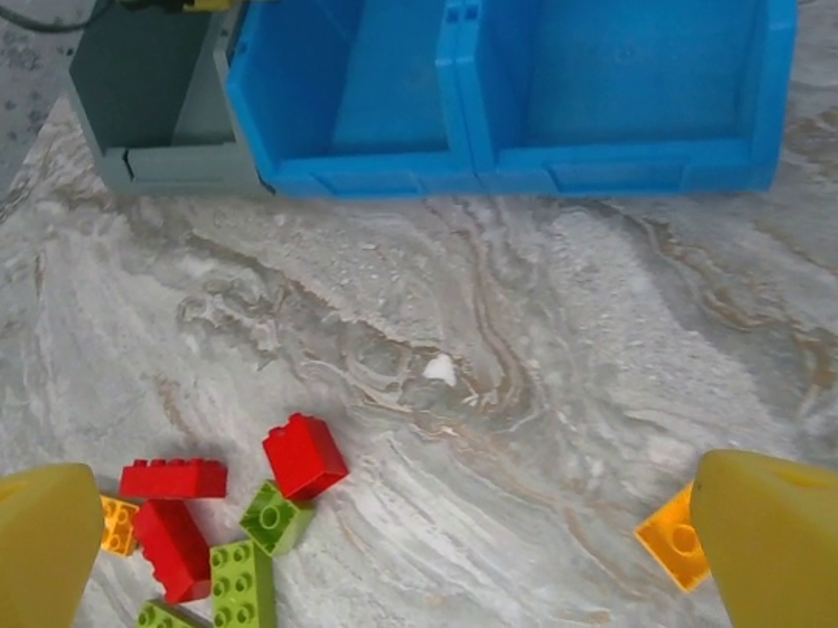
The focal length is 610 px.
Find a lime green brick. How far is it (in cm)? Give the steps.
Position in the image: (243, 596)
Edges: (211, 586), (272, 583)
Span in pixels = sqrt((272 - 211)^2 + (586 - 583)^2) = 61 px
True span: about 3.6 cm
Distance = focal length * true span / span in pixels = 610 * 3.6 / 61 = 36.0 cm
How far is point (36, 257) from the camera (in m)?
0.57
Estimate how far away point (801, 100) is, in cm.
34.9
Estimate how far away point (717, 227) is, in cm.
34.2
